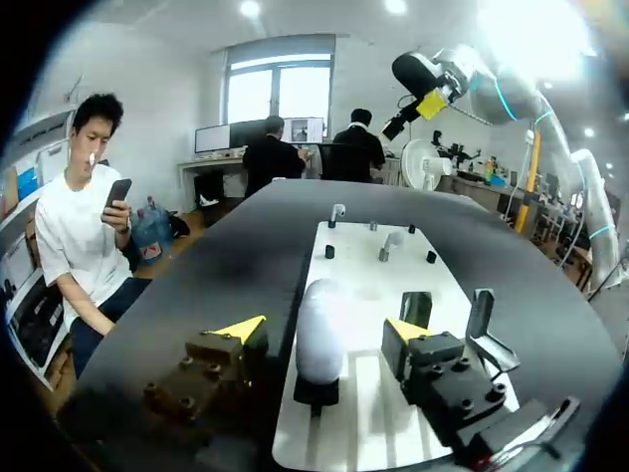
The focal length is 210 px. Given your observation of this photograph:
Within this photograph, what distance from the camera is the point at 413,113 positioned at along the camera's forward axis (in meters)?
0.285

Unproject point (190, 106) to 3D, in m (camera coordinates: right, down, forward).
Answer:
(-1.689, -1.755, 2.058)

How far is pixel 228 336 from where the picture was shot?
0.076 m

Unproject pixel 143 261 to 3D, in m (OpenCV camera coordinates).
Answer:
(-1.546, 0.214, 1.417)

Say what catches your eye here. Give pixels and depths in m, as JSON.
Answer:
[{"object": "case", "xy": [319, 328], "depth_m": 0.078}]

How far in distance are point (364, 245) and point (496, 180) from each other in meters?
2.188

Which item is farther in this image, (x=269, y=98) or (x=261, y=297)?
(x=269, y=98)

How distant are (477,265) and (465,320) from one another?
129mm

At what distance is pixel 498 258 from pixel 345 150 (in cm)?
149.3

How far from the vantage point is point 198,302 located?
0.169 metres

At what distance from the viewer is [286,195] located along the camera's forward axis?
0.484m

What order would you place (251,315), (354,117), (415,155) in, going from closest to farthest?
(251,315) < (415,155) < (354,117)

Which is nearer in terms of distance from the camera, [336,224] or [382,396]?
[382,396]

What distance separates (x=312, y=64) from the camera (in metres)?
2.180

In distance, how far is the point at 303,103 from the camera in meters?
2.472

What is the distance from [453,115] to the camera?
2010 mm

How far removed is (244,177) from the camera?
2.772 meters

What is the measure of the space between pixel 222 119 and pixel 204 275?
3.211 m
